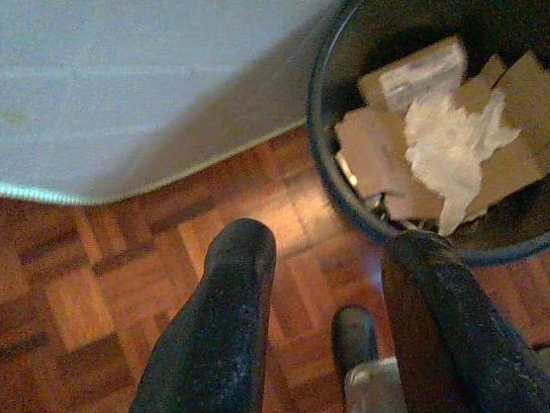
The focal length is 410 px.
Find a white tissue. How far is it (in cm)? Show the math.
Pixel: (450, 141)
Edge pixels: (414, 175), (517, 129)
Span in pixels = √((517 − 414)² + (175 − 129)²) = 113 px
Actual span ≈ 12.5 cm
Distance from the camera = focal length × actual span / span in pixels = 410 × 12.5 / 113 = 45.4 cm
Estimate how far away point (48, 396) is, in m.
0.69
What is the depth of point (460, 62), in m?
0.47
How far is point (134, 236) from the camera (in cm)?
67.8
